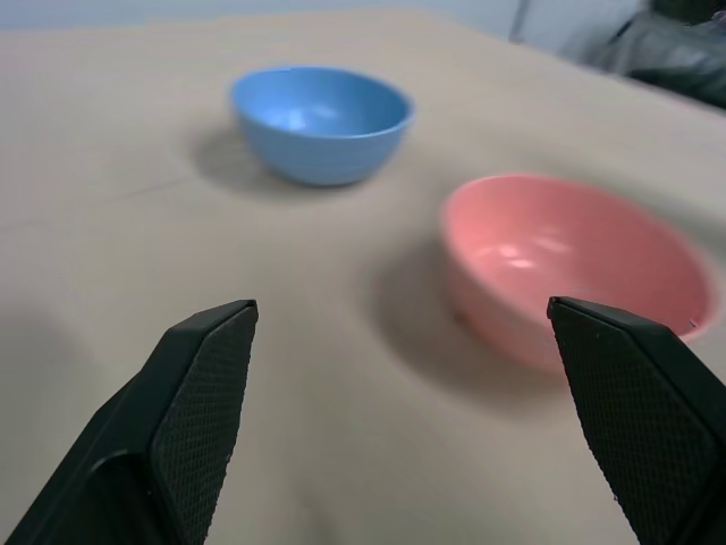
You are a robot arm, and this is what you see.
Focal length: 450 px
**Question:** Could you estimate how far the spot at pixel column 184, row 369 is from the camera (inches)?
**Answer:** Approx. 2.6 inches.

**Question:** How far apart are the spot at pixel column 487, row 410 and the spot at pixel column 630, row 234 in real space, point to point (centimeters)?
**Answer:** Approx. 14.3 centimeters.

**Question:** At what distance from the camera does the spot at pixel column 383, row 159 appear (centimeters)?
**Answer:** Approx. 33.5 centimeters.

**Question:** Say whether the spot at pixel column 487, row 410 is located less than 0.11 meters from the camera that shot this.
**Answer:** No.

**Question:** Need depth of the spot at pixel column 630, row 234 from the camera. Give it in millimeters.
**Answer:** Approx. 259 millimeters.

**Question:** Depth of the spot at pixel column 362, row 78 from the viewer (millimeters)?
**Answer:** Approx. 379 millimeters.

